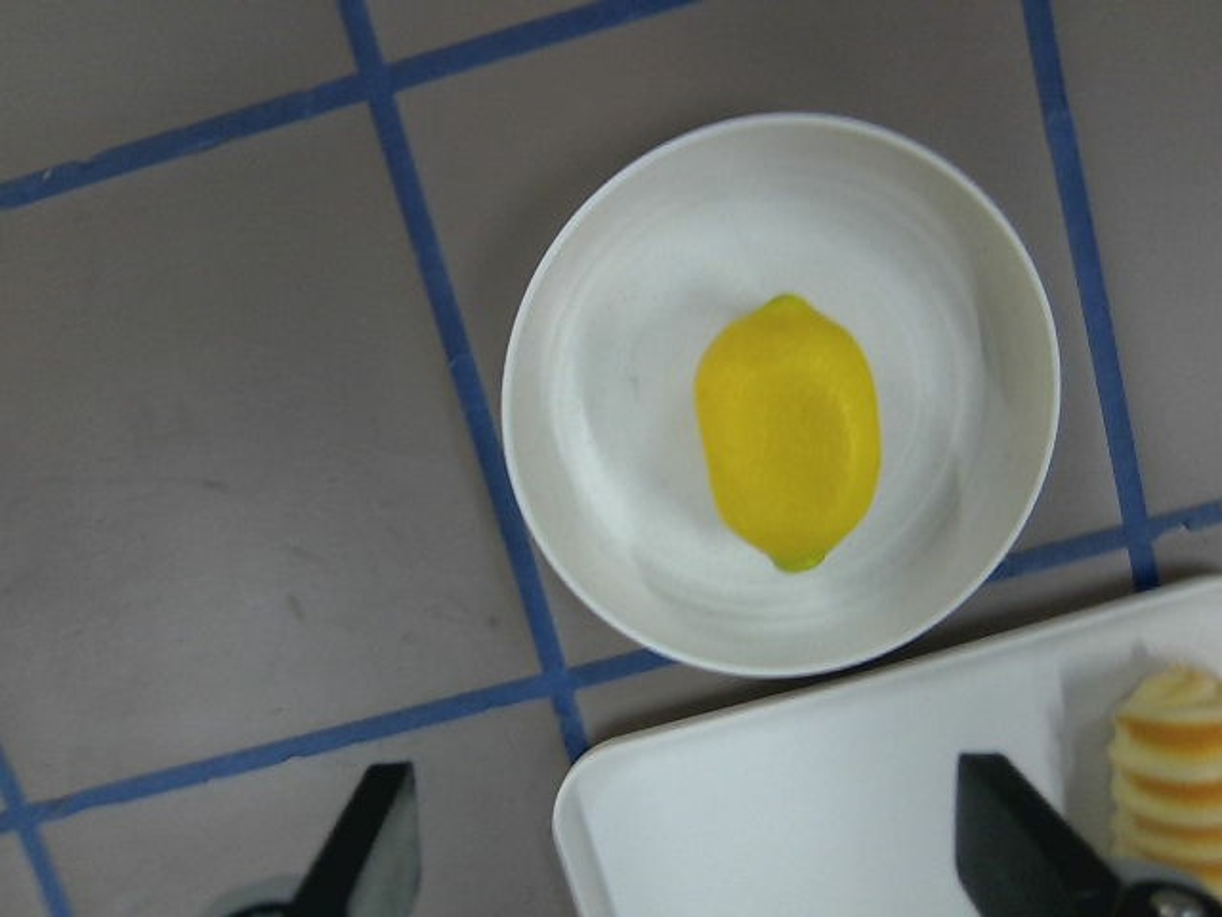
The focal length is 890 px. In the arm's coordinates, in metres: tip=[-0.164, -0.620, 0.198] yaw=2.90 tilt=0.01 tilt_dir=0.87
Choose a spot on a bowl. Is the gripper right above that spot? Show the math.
Bowl: pixel (825, 209)
Where the gripper would land: (650, 547)
Gap right in the picture ≈ 0.065 m
Gap up in the picture ≈ 0.125 m
Picture right, in the arm's axes = (cos(yaw), sin(yaw)) = (cos(2.90), sin(2.90)) = (-0.971, 0.239)
Picture up, in the arm's axes = (-sin(yaw), cos(yaw)) = (-0.239, -0.971)
Move = gap right * picture right + gap up * picture up = 0.065 * (-0.971, 0.239) + 0.125 * (-0.239, -0.971) = (-0.093, -0.106) m
New position = tip + move = (-0.164, -0.620) + (-0.093, -0.106) = (-0.257, -0.726) m
Length of the move = sqrt((-0.093)^2 + (-0.106)^2) = 0.141 m
Lined up (within 0.02 m)? 0.141 >= 0.02, so no
